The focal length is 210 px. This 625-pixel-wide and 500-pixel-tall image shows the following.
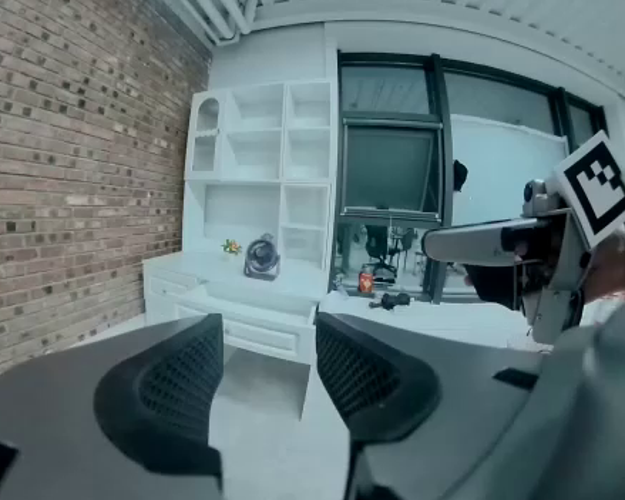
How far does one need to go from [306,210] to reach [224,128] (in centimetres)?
79.3

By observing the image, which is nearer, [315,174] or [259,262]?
[259,262]

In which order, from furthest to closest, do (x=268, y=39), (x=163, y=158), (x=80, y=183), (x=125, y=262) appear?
(x=268, y=39), (x=163, y=158), (x=125, y=262), (x=80, y=183)

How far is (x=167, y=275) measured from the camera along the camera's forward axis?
0.982m

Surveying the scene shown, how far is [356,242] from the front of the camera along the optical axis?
6.519ft

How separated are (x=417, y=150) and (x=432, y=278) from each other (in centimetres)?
109.8

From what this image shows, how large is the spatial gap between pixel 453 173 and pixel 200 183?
6.596 feet

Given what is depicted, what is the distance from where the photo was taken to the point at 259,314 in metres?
0.969

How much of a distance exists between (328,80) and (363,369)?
1414 mm

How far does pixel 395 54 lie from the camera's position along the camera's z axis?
58.48 inches

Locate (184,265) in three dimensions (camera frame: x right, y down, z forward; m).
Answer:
(-0.689, 0.107, 1.054)

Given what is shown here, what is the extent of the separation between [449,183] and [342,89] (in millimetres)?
1225

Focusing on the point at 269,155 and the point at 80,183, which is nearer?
the point at 80,183

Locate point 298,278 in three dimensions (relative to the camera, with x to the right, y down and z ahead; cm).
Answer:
(-7.0, 14.5, 110.6)

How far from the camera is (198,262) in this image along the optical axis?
1.136m

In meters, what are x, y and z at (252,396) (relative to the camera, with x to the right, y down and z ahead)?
(-0.315, 0.891, 1.173)

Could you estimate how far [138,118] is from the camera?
84.1 cm

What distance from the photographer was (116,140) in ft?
2.424

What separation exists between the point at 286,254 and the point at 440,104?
5.868 ft

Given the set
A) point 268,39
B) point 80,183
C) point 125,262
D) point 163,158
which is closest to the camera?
point 80,183

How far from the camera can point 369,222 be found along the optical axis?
1767mm

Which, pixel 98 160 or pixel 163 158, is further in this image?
pixel 163 158

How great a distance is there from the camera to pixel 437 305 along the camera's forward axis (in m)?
1.773
